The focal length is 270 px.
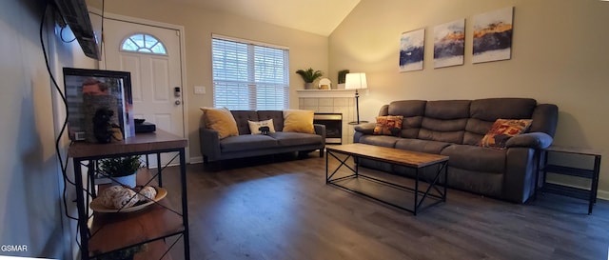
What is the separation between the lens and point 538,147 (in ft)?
7.91

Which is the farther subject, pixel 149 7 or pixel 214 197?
pixel 149 7

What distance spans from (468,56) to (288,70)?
294 cm

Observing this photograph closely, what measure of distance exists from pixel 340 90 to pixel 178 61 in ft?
9.02

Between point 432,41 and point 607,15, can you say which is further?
point 432,41

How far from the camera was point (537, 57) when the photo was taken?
9.85 ft

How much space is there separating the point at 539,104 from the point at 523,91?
22cm

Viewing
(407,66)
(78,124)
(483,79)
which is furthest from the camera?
(407,66)

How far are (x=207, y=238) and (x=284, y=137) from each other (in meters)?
2.38

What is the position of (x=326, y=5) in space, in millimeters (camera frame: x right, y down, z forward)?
(396, -2207, 4805)

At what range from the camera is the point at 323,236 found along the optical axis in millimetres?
1864

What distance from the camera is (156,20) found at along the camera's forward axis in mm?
3730

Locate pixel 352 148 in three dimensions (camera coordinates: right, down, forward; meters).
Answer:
(0.54, 0.20, 3.03)

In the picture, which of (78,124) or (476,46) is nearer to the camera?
(78,124)

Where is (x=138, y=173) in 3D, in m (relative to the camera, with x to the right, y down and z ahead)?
(-1.17, 0.31, 1.91)

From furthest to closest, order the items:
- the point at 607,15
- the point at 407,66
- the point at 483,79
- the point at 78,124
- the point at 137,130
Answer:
the point at 407,66, the point at 483,79, the point at 607,15, the point at 137,130, the point at 78,124

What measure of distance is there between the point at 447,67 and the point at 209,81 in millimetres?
3522

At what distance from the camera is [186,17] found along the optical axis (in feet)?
13.0

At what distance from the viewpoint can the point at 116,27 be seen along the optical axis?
137 inches

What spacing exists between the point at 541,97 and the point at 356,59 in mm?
2843

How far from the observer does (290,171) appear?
11.8 feet

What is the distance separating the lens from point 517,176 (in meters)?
2.41

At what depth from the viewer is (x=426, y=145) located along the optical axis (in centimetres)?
315
